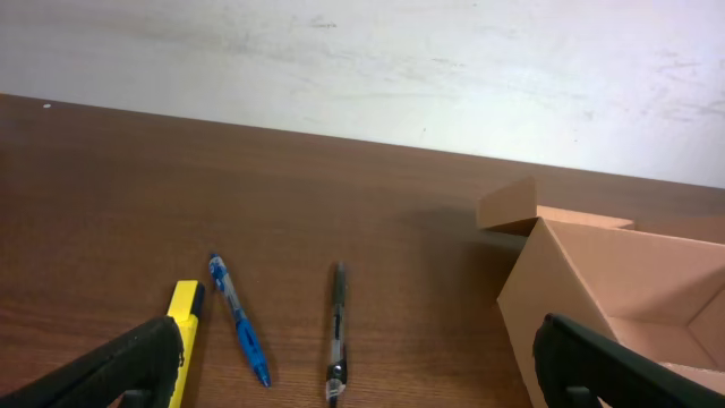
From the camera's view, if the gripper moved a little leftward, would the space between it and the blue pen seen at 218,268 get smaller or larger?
Smaller
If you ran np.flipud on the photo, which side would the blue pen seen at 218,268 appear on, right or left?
Left
